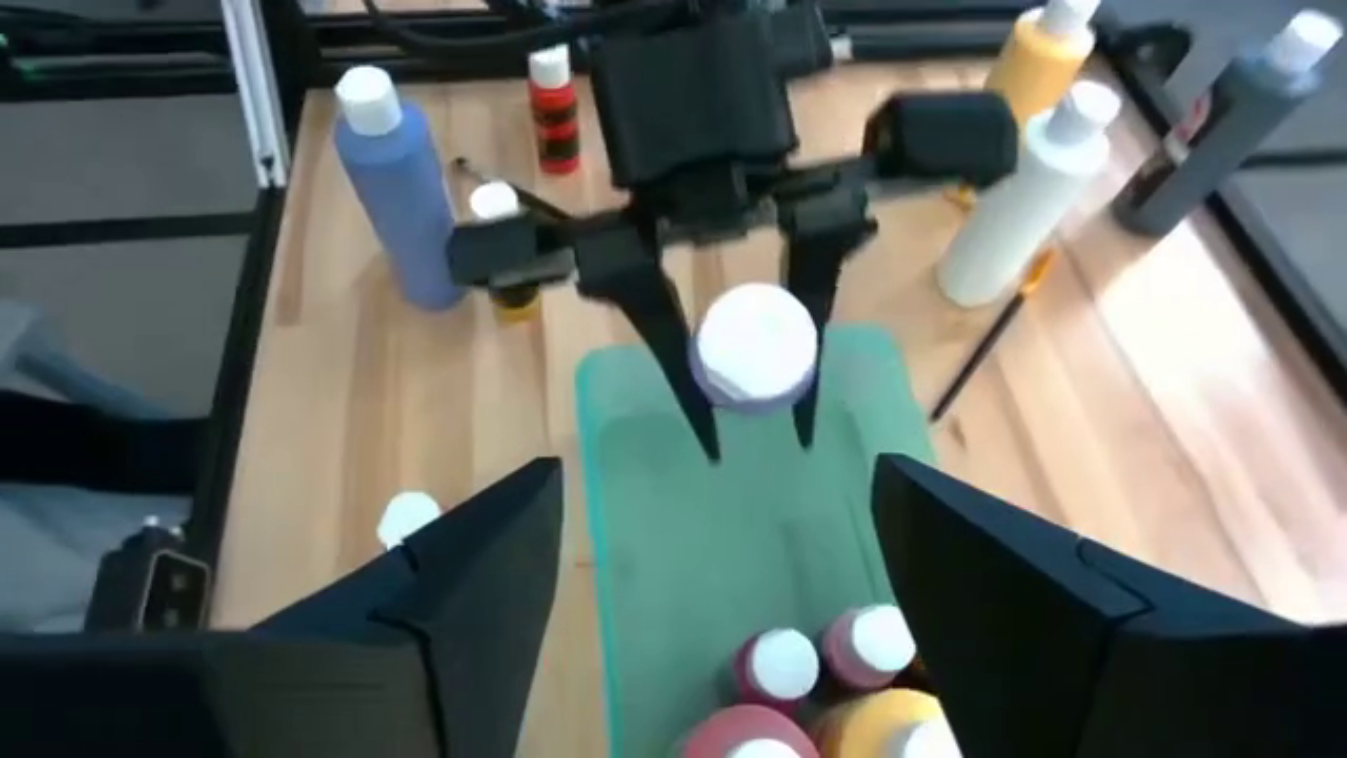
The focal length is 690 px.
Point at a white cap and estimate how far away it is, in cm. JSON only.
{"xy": [371, 108], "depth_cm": 34.1}
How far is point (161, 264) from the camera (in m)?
1.48
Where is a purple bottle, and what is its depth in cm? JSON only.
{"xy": [386, 146], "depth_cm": 35.2}
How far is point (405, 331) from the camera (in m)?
0.46
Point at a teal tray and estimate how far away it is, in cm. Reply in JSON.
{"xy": [737, 548], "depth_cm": 39.7}
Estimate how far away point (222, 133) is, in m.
1.69
